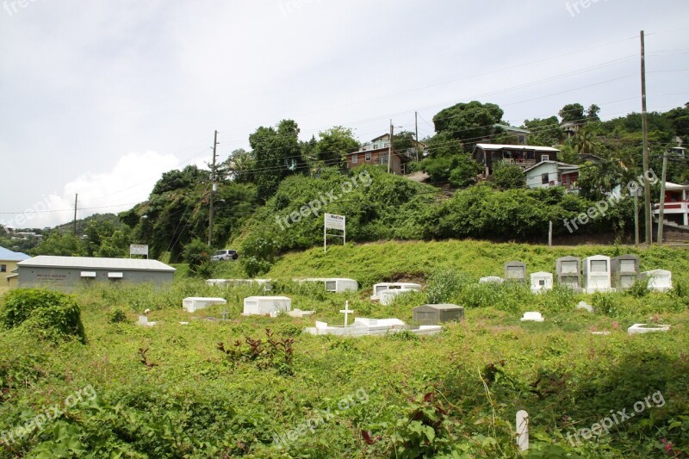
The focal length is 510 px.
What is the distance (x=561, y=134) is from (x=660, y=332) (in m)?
59.3

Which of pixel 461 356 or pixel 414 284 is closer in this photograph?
pixel 461 356

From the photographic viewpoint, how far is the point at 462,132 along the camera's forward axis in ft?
176

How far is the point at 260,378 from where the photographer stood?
790cm

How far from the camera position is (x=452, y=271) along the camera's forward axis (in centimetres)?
2478

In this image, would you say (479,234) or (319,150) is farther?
(319,150)

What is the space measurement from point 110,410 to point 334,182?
136 feet

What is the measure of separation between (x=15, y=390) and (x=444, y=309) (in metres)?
13.4

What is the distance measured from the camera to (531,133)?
62.3m

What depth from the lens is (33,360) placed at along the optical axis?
8156mm

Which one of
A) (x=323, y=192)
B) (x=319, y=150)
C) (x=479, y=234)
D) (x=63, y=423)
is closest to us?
(x=63, y=423)

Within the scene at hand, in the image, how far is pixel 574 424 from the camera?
5.79 meters

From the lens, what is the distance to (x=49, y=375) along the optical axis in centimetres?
771

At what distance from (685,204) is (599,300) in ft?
94.4

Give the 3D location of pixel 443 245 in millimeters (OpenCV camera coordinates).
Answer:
(6413, 999, 32688)

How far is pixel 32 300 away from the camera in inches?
480

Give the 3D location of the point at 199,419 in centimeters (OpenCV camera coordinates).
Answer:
(-167, 218, 582)

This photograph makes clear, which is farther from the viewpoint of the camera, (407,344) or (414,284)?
(414,284)

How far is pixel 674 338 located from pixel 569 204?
23.5 metres

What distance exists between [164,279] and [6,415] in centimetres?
3285

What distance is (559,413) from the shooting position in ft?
19.6

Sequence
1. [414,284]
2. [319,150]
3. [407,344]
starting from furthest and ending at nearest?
[319,150] → [414,284] → [407,344]

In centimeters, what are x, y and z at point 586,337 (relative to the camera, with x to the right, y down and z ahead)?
(545, 242, 1141)
